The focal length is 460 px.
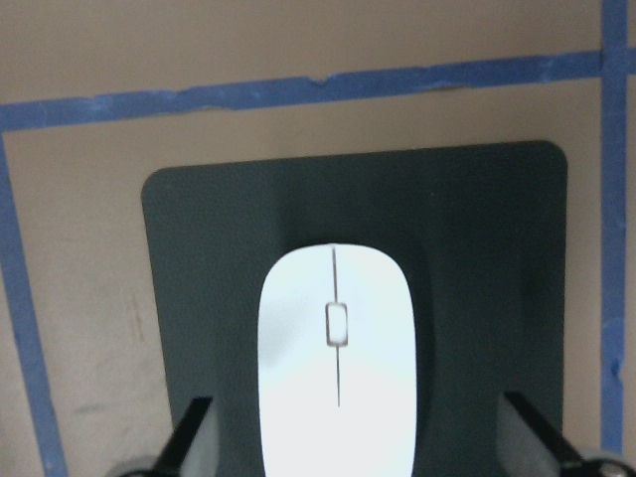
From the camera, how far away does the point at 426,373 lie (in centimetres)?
19.1

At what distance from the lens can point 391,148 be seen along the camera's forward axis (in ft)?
0.583

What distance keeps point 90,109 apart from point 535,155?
17.0 cm

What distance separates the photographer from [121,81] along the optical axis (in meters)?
0.172

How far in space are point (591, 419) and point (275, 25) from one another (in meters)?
0.207

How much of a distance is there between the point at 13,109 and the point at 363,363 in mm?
163

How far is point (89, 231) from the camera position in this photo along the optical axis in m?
0.180

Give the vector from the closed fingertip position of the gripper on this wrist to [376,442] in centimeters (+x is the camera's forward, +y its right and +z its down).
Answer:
(2.2, 1.0, 2.3)

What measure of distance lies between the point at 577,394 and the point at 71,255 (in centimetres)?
21.6

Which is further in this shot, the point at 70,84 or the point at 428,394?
the point at 428,394

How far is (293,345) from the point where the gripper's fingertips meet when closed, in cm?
3.1

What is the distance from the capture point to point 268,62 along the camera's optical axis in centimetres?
17.2

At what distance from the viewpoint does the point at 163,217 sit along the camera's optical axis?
0.179m

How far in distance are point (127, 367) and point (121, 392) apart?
0.011 m

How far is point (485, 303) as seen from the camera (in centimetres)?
18.7

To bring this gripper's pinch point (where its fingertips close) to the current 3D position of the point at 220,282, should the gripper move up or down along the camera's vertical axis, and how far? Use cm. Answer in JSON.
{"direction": "up", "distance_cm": 4.0}

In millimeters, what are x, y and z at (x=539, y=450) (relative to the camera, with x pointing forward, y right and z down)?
(117, 55, 54)

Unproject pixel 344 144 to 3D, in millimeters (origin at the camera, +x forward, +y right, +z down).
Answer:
(177, 9, -36)

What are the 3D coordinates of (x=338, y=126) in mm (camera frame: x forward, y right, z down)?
(176, 7, -43)

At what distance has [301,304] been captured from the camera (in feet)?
0.567

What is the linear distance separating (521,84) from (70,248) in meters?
0.185

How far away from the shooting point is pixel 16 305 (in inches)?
7.24

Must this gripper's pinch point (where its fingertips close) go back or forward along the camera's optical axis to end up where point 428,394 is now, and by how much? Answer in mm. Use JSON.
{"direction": "forward", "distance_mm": 32}
